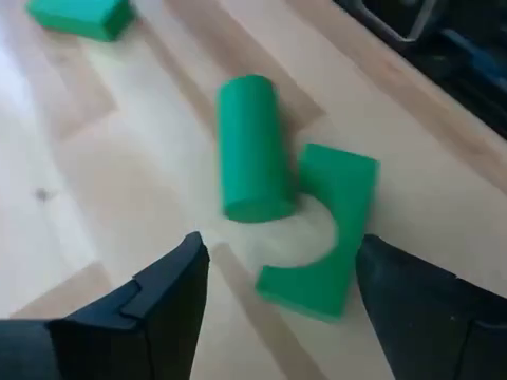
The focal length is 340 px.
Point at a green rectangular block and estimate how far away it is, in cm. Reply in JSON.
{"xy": [94, 19], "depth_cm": 20.1}
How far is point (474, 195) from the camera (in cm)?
14.8
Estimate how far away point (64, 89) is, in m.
0.200
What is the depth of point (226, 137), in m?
0.146
